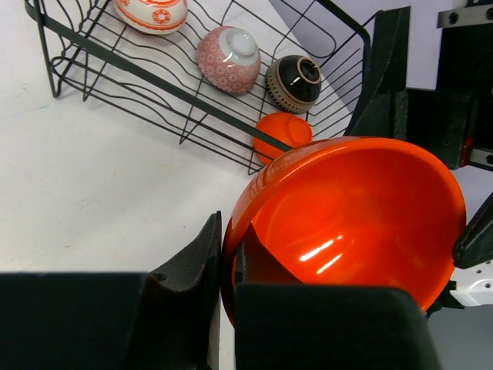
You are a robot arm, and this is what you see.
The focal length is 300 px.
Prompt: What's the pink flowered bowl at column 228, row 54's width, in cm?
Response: 10.5 centimeters

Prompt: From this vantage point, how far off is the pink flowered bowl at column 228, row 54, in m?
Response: 0.471 meters

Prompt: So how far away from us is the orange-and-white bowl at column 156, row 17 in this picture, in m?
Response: 0.437 meters

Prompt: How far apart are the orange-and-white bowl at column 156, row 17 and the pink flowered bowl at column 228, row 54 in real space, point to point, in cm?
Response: 11.6 centimeters

